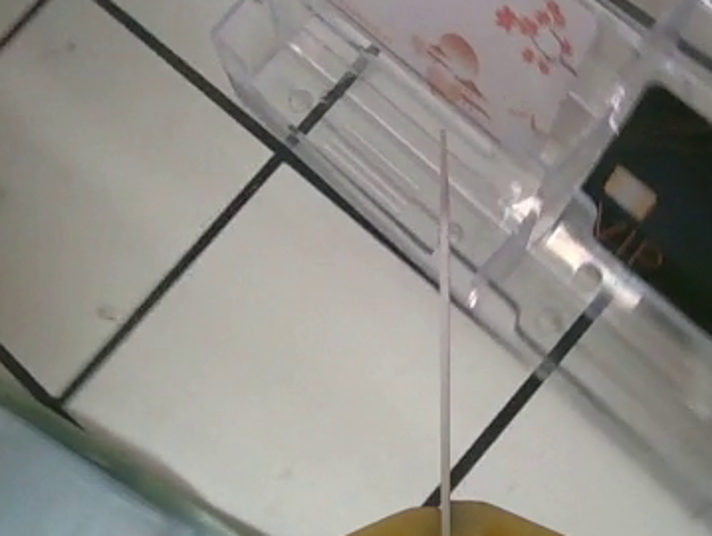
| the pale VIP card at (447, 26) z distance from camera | 18.3 centimetres |
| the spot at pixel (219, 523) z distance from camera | 21.9 centimetres |
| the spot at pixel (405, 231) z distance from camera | 22.5 centimetres |
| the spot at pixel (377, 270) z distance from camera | 22.5 centimetres |
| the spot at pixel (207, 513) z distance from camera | 22.0 centimetres |
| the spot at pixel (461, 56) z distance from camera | 18.7 centimetres |
